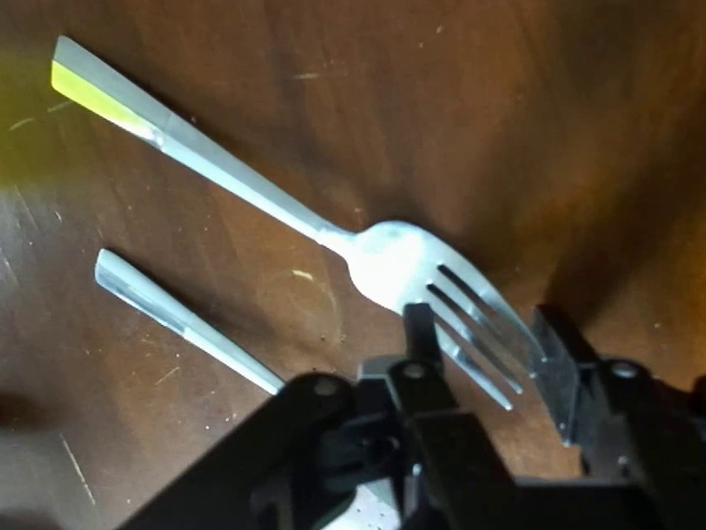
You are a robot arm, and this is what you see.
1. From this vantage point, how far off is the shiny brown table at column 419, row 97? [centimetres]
16.6cm, roughly.
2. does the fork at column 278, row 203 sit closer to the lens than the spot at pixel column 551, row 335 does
No.
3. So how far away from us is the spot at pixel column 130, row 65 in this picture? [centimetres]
It's about 20.1cm away.
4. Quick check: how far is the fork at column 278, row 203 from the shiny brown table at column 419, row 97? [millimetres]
I get 57mm.
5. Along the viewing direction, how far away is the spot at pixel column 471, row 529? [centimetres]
7.5cm.
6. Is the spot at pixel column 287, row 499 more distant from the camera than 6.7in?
No.
